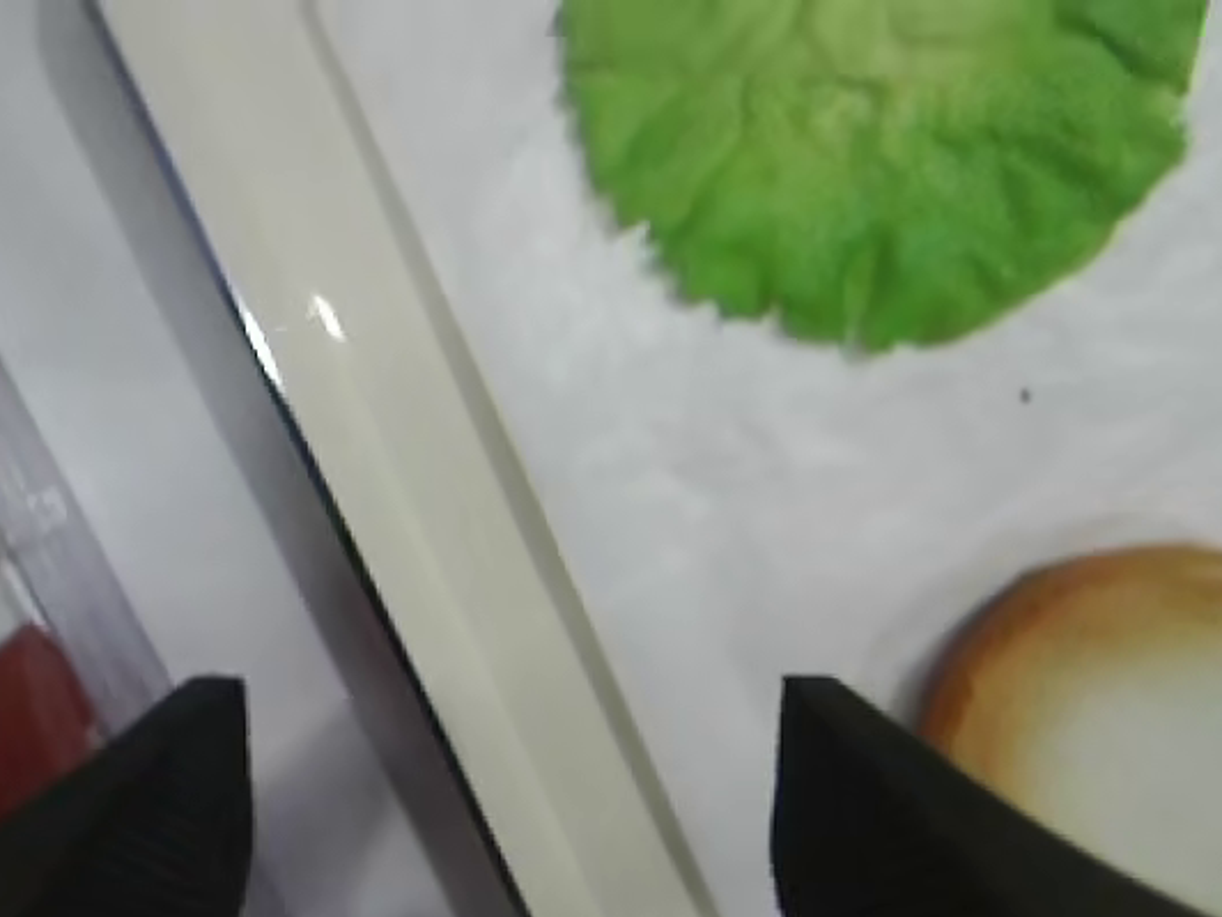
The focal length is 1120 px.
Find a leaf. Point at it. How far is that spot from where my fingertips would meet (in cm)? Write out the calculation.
Where the fingertips would meet: at (519, 759), depth ≈ 12.1 cm
Leaf: at (876, 136), depth ≈ 20.9 cm
Ahead = object depth - fingertip depth = 20.9 - 12.1 = 8.8 cm
Right of the fingertips ≈ 6.7 cm
Down from the fingertips ≈ -9.5 cm
Total distance = √(ahead² + right² + down²) = √(8.8² + 6.7² + (-9.5)²) = 14.6 cm
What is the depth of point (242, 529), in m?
0.231
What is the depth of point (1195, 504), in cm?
22.1
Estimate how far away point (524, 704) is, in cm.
23.2
